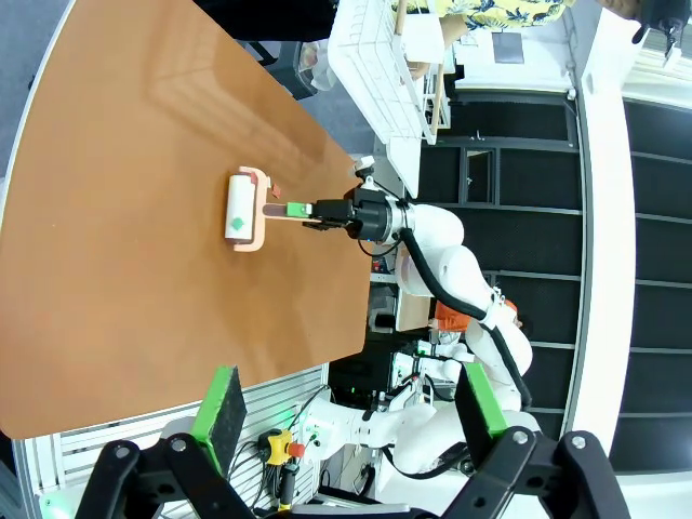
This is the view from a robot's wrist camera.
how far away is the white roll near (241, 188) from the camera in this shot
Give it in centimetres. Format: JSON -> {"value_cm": 59.2}
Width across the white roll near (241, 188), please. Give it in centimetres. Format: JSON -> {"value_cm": 4.3}
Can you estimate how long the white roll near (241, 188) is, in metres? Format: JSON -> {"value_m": 0.104}
